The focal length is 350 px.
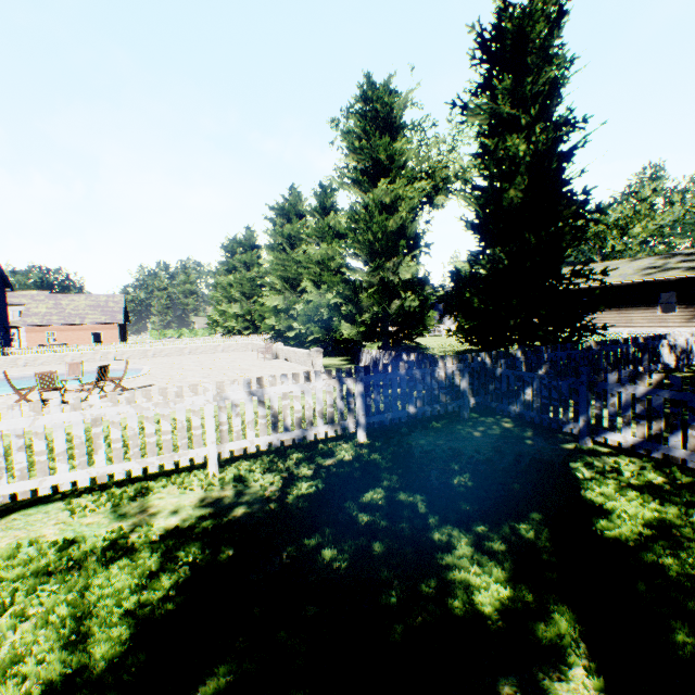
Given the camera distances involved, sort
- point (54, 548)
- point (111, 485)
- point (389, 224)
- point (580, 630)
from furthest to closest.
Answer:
point (389, 224)
point (111, 485)
point (54, 548)
point (580, 630)

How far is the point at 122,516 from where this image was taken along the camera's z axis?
4.33 m

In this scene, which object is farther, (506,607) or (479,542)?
(479,542)

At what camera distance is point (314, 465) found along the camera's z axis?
5641mm

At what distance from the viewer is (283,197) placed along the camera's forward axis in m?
25.3

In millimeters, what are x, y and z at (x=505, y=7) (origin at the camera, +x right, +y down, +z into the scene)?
(4515, -9728, 9930)

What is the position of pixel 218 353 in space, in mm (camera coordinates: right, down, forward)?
(-10554, 490, 28500)

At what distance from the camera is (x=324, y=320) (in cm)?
2261

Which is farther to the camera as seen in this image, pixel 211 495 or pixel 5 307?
pixel 5 307

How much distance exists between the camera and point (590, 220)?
1055cm

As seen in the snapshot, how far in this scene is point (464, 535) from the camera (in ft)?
11.7

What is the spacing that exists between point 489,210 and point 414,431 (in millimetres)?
8164

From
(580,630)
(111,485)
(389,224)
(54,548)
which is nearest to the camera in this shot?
(580,630)

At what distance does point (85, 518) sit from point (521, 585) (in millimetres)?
4922

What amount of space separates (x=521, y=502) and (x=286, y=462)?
3530 mm

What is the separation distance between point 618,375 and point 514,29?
10637 mm

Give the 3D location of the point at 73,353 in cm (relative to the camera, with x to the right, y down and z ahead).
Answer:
(-1921, 42, 2434)

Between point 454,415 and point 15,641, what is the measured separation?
7510mm

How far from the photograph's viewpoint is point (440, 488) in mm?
4629

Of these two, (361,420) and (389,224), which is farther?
(389,224)

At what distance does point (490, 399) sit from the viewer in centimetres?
816

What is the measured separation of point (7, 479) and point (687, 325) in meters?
32.4

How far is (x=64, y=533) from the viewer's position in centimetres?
401
